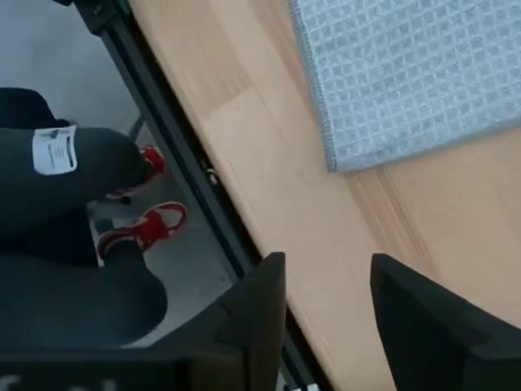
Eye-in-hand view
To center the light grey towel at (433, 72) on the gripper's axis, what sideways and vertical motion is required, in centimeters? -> right by 6.0, up by 5.3
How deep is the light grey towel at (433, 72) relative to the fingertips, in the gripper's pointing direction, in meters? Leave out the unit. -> 0.116
